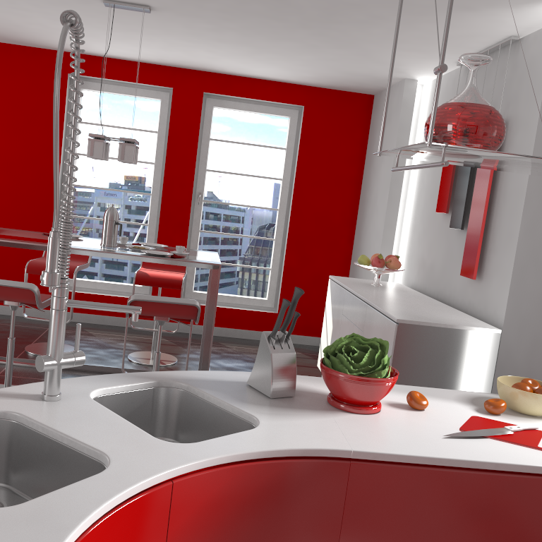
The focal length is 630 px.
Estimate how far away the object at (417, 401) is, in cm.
188.1
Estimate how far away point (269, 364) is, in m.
1.825
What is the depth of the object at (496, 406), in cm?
192.6
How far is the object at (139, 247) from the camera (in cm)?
430.8
